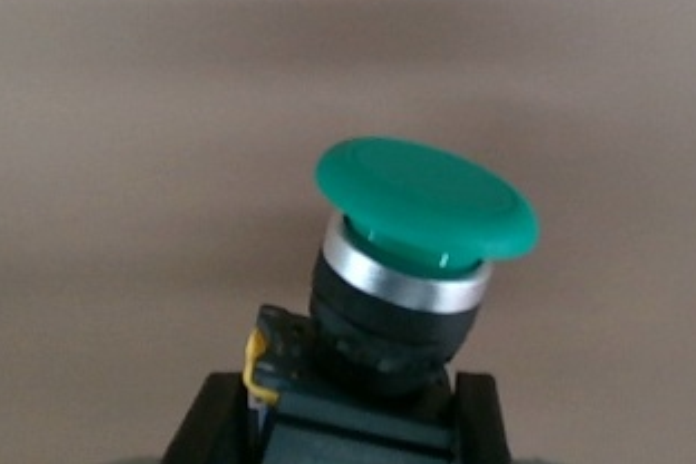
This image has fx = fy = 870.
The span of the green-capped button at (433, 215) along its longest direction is 4 cm.
